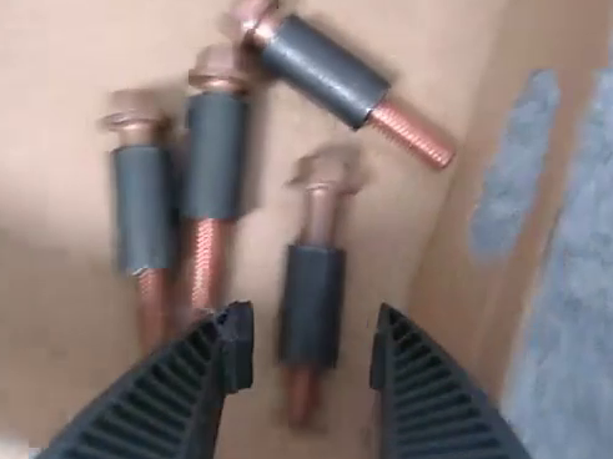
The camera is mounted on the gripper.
[INFO] est. distance the surface at (497, 376) to the surface at (210, 6): 13 cm
[INFO] depth margin the surface at (437, 208) over the surface at (497, 376): 6 cm
[INFO] the surface at (195, 447) depth from viewpoint: 9 cm
[INFO] the surface at (577, 386) depth value: 18 cm
[INFO] depth of the surface at (361, 432): 17 cm
[INFO] the surface at (214, 159) distance from lens: 16 cm
[INFO] depth to the surface at (210, 6): 17 cm
